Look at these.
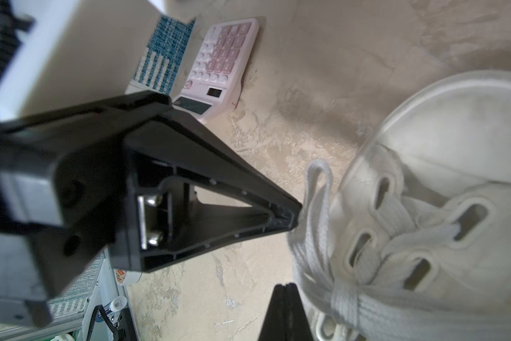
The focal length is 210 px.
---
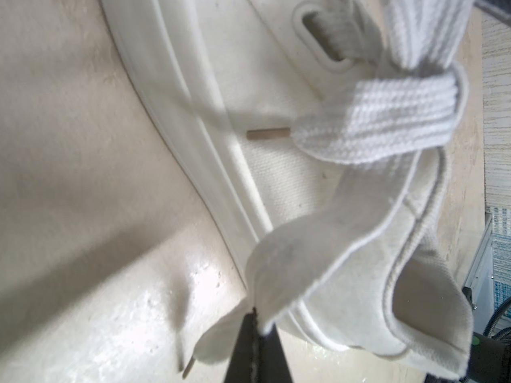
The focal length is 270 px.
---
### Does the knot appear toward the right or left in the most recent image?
right

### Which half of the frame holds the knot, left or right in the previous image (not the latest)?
right

